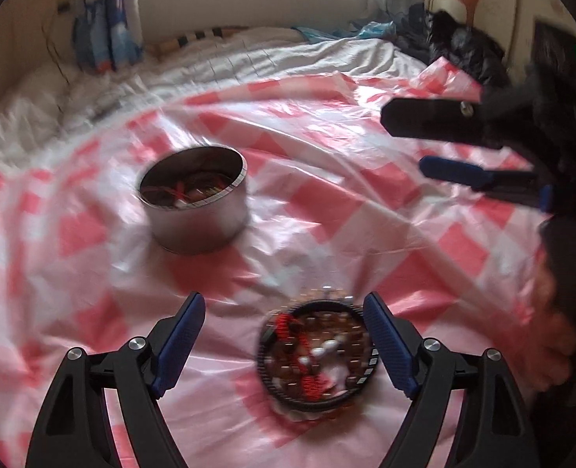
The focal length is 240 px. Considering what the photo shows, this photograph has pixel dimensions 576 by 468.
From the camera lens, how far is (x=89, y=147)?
28.3 centimetres

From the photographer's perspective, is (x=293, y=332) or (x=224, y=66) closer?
(x=293, y=332)

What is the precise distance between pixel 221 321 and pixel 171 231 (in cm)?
7.9

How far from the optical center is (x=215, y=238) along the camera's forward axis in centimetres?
18.6

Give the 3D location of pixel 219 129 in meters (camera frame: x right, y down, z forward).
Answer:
(-0.093, -0.142, 0.300)

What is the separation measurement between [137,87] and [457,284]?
2.512 ft

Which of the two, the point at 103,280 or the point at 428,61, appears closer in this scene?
the point at 103,280

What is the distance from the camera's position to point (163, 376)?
6.0 centimetres

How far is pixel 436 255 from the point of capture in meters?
0.163

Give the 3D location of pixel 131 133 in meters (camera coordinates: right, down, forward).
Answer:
(-0.247, -0.159, 0.299)

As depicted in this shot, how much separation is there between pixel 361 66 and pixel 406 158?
21.55 inches

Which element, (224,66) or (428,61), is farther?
(428,61)

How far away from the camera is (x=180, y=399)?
113 mm

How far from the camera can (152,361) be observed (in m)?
0.064

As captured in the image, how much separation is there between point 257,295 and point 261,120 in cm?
24.5

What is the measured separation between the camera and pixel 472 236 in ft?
0.657

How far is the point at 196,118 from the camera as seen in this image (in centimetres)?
31.3
